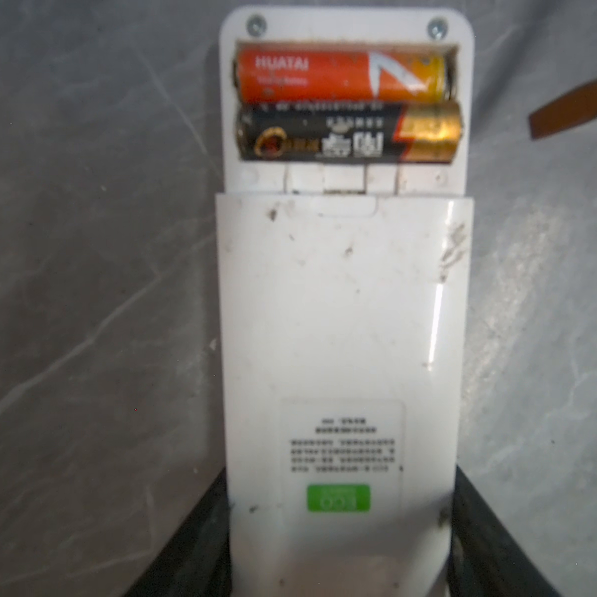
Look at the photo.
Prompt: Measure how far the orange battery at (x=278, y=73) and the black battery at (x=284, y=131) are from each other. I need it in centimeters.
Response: I'd say 1.1 centimeters.

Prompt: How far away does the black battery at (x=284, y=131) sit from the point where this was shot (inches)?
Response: Roughly 2.7 inches from the viewpoint.

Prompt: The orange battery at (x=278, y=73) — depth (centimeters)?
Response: Close to 6.8 centimeters.

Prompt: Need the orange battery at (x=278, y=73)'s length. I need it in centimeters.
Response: Somewhere around 4.5 centimeters.

